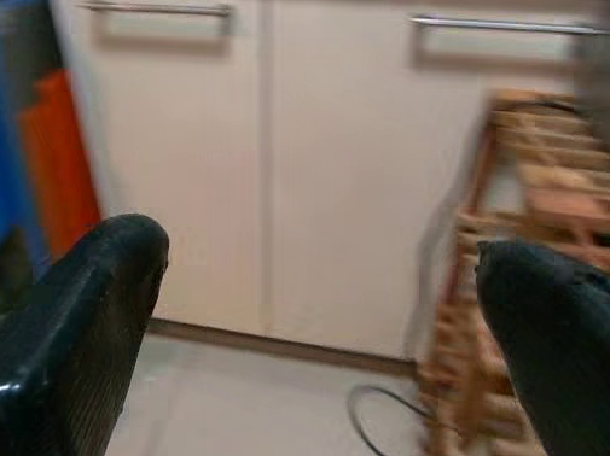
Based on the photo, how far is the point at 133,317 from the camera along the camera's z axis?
0.276ft

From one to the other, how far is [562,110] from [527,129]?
0.07 meters

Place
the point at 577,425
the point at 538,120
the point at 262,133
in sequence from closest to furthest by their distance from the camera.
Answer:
the point at 577,425
the point at 538,120
the point at 262,133

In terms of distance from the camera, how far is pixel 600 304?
7.2cm

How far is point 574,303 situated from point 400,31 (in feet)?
1.92

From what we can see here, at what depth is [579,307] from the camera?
0.241 feet

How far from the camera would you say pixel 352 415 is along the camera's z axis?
0.94 meters

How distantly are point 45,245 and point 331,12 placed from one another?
0.60m

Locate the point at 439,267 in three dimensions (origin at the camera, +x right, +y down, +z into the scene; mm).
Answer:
(213, 62, 797)

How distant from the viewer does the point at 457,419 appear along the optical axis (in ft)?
1.95

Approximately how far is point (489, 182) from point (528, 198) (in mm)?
267

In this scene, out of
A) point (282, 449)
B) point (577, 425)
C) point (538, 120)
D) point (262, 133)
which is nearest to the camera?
point (577, 425)

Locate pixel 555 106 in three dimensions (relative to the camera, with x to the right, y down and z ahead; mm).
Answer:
(289, -141, 570)

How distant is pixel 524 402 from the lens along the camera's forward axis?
0.295 ft

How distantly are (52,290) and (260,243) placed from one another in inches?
30.55

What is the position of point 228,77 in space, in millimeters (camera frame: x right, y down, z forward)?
(-108, -213, 675)

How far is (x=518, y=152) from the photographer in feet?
1.60

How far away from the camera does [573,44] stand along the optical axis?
0.57 metres

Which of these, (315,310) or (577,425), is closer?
(577,425)

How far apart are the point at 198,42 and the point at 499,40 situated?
0.39 metres

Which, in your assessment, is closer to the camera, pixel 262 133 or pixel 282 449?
pixel 262 133

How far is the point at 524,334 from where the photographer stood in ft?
0.29

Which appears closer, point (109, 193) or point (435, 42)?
point (435, 42)
